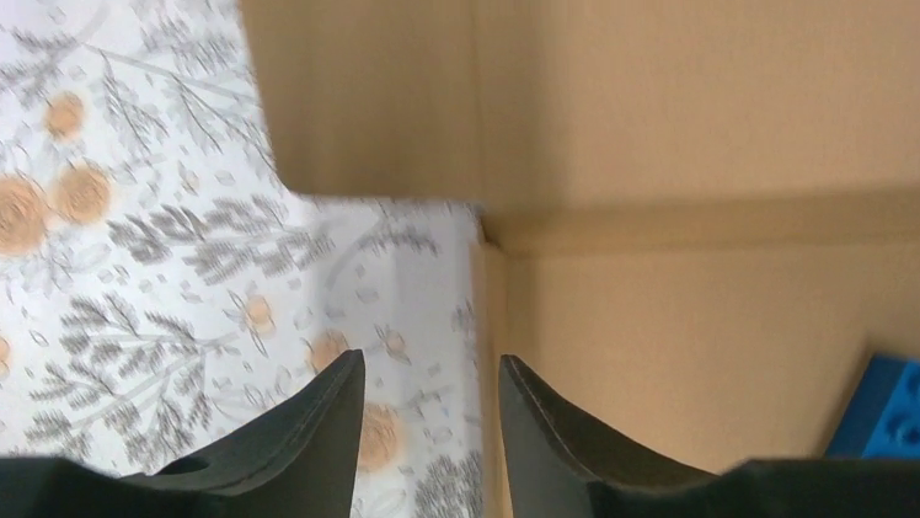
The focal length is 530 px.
**Question:** If this photo were cut into a left photo and a right photo, which one, right or left, would the small blue brick @ x=900, y=421 mostly be missing from?
**Answer:** Left.

**Question:** To tow the small blue brick @ x=900, y=421 further from the centre of the photo, which side of it should the rope be tied to, left or right?
**Answer:** Right.

